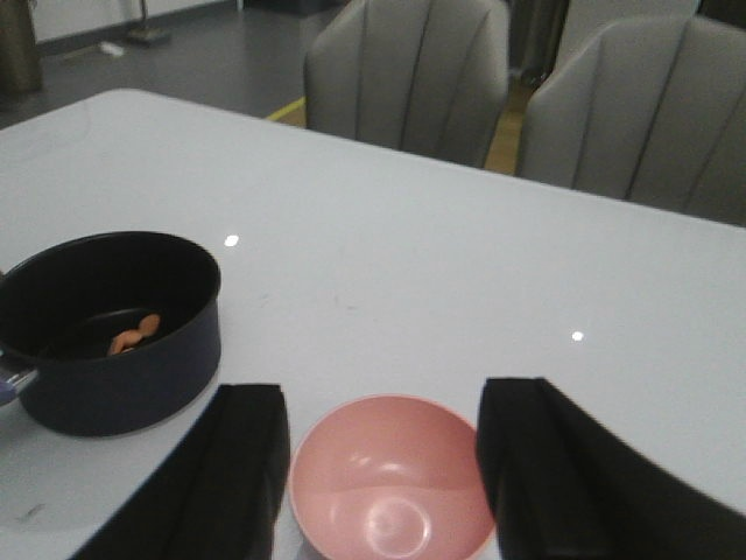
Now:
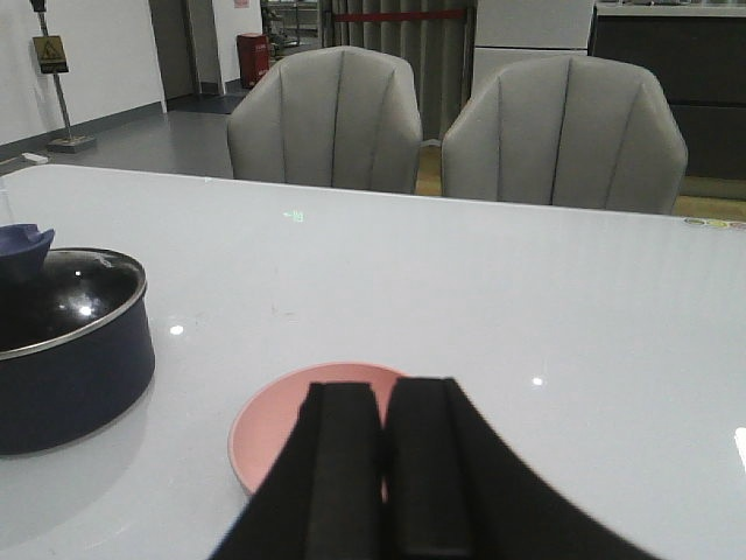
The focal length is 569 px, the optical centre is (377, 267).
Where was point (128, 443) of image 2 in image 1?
hidden
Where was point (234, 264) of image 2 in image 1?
[302, 238]
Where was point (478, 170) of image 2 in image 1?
[562, 137]
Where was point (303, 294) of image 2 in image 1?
[367, 285]
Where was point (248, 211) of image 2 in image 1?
[319, 173]
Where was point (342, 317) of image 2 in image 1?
[403, 319]
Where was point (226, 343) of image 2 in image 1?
[289, 335]
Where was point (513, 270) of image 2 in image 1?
[586, 282]
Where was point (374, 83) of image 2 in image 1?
[465, 22]
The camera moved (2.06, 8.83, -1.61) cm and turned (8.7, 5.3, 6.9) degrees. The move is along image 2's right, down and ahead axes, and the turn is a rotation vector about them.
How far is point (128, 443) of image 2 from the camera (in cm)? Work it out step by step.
In image 1: hidden, so can't triangulate
Estimated depth ≈ 42.7 cm
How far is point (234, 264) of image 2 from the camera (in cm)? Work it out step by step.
In image 1: (302, 238)
Lens distortion: small
Without the rotation = (302, 238) rotated by (-8.7, -5.3, -6.9) degrees = (249, 337)
Shift in y = 337 - 264 = 73 px
Pixels from centre = 337 - 267 = 70 px
Depth = (focal length * move down - pixels from centre * move ahead) / shift = (569 * 8.83 - 70 * (-1.61)) / 73 = (5024.27 - (-112.7)) / 73 = 5136.97 / 73 = 70.4 cm
